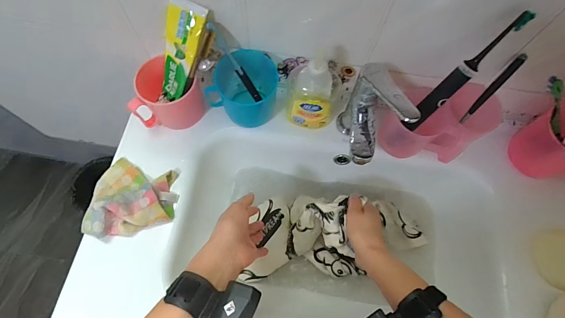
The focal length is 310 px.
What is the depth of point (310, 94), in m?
0.483
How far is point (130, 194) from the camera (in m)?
0.470
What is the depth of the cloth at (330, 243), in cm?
53.2
